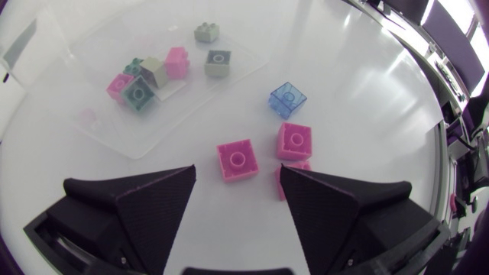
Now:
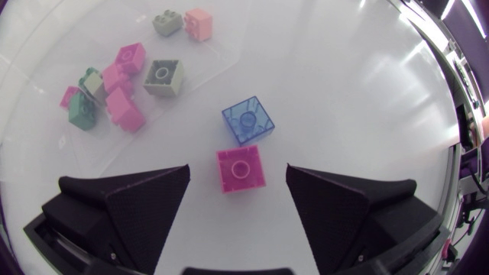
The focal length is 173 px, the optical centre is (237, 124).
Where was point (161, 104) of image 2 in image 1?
[215, 87]
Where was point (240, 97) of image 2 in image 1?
[275, 84]
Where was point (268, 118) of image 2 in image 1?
[301, 94]
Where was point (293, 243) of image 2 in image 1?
hidden
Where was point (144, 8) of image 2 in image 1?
[174, 20]
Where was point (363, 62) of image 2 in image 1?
[352, 64]
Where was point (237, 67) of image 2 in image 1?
[268, 66]
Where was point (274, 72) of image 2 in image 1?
[294, 70]
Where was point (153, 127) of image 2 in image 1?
[210, 103]
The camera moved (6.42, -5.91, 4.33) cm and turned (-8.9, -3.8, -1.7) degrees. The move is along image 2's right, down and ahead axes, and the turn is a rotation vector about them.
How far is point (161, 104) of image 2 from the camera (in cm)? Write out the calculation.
In image 1: (215, 87)
Lens distortion: too large to triangulate
Estimated depth ~ 16.3 cm
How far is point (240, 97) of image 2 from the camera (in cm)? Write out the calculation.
In image 1: (275, 84)
Lens distortion: small
With the camera's turn undone = (275, 84) rotated by (8.9, 3.8, 1.7) degrees = (291, 55)
Shift in x = 291 - 240 = 51 px
Pixels from centre = 291 - 237 = 54 px
Depth = (focal length * move right - pixels from centre * move ahead) / shift = (173 * 6.42 - 54 * 4.33) / 51 = (1110.66 - 233.82) / 51 = 876.84 / 51 = 17.2 cm
